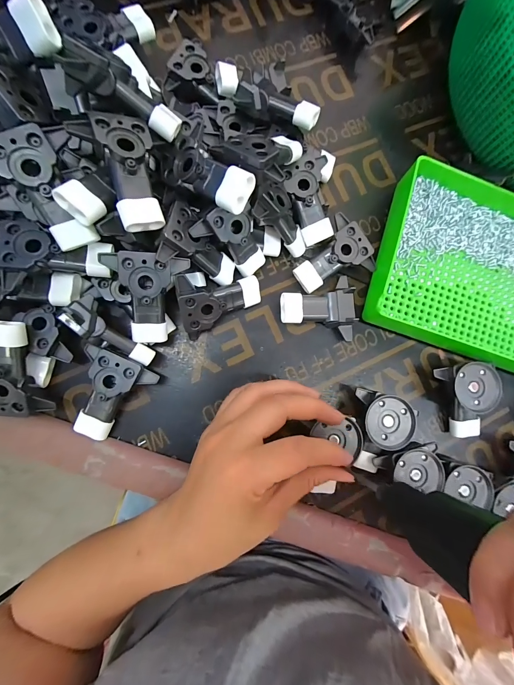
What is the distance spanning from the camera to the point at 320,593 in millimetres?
255

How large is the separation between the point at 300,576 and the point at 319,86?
1.592ft

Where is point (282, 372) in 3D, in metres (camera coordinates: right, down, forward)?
(0.023, 0.026, 0.246)

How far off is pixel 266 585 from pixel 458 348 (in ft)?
0.92

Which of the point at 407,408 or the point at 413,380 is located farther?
the point at 413,380

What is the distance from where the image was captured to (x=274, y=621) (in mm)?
212

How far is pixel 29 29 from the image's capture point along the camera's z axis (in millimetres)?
163

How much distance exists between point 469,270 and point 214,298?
24.2cm

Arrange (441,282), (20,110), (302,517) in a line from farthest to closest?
(441,282) → (302,517) → (20,110)

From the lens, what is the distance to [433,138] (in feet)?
0.94

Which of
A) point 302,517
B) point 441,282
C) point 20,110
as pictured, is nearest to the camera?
point 20,110

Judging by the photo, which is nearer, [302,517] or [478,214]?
[302,517]

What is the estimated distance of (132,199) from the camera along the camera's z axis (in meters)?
0.17

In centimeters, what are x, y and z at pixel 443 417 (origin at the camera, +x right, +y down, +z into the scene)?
(17.4, 7.0, 25.8)

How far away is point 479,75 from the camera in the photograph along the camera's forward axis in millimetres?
234

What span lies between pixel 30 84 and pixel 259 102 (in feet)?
0.52

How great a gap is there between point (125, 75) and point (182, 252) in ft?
0.35

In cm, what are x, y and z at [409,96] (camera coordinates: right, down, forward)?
(15.9, -25.7, 28.9)

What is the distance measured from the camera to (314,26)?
284 millimetres

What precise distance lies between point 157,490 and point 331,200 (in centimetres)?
29.7

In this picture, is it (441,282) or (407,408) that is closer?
(407,408)

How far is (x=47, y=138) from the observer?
0.17 metres

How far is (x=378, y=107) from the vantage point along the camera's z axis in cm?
28.5
